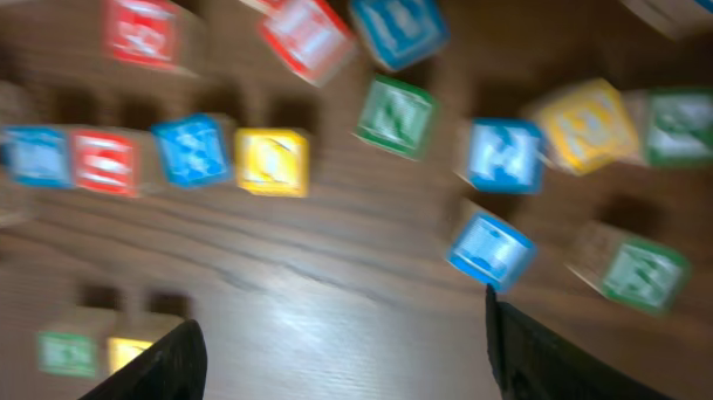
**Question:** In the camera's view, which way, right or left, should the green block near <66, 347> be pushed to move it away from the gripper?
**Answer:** left

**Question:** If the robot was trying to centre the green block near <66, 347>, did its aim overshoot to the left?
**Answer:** no

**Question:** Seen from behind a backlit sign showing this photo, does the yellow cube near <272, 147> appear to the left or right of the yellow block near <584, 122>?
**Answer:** right

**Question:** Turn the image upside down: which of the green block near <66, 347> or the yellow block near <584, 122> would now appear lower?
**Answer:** the yellow block

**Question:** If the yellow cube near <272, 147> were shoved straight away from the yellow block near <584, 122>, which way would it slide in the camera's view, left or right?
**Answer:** left

